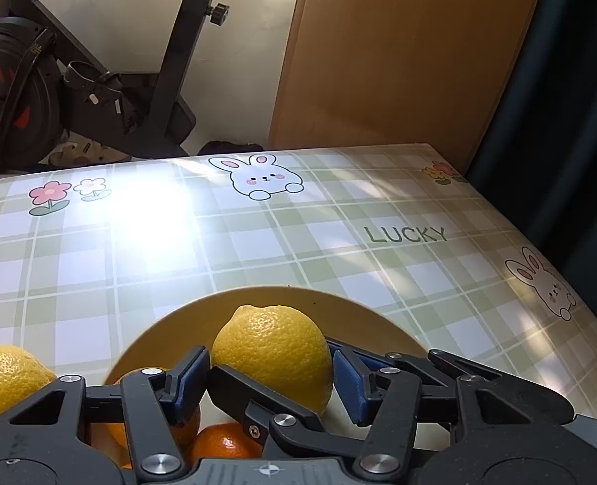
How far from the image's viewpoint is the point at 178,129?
34.29 inches

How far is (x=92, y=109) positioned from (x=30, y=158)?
27.0 cm

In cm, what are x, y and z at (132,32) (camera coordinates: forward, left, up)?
(97.8, 51.8, 69.2)

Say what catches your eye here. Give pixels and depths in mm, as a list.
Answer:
- yellow bowl [377,324]: 206 mm
- lemon [273,354]: 131 mm

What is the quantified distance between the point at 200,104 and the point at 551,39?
105.0cm

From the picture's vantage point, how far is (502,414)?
0.072 meters

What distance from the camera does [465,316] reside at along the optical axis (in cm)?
25.7

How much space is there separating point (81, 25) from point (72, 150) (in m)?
0.442

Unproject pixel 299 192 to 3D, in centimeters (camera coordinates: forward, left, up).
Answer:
(32.9, -0.1, 4.4)

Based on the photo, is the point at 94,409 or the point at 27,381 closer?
the point at 94,409

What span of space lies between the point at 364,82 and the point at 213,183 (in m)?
0.271

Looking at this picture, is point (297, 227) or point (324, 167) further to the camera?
point (324, 167)

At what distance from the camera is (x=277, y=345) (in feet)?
0.436

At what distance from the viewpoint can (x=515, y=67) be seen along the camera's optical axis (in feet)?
1.340

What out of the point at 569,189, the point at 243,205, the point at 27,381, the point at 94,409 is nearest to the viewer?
the point at 94,409

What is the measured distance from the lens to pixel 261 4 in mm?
933

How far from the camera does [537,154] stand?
41.8 cm

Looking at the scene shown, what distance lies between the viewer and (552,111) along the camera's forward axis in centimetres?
38.3
